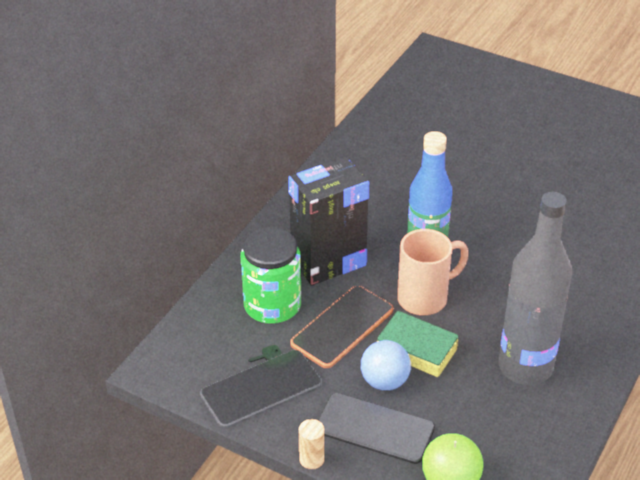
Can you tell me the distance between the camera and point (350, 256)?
1787mm

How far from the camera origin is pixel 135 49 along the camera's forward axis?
1.79 m

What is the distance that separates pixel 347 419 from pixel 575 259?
18.52 inches

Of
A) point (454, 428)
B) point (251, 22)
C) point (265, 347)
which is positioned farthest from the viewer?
point (251, 22)

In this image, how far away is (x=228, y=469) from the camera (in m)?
2.54

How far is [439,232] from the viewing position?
175.4cm

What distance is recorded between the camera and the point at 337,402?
161.2 centimetres

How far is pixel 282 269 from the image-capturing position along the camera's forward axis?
1662mm

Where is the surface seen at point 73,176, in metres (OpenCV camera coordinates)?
(-0.360, -0.093, 1.762)

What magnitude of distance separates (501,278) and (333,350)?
11.55 inches

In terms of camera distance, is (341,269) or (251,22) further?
(251,22)

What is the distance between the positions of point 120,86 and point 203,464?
3.401 ft

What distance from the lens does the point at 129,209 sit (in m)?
1.93

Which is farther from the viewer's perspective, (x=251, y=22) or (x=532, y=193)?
(x=251, y=22)

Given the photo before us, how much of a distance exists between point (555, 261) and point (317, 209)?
0.36 meters

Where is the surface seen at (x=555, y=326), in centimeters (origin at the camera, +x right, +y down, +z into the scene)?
(30.8, 11.3, 157.6)

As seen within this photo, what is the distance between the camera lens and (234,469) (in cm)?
254.2
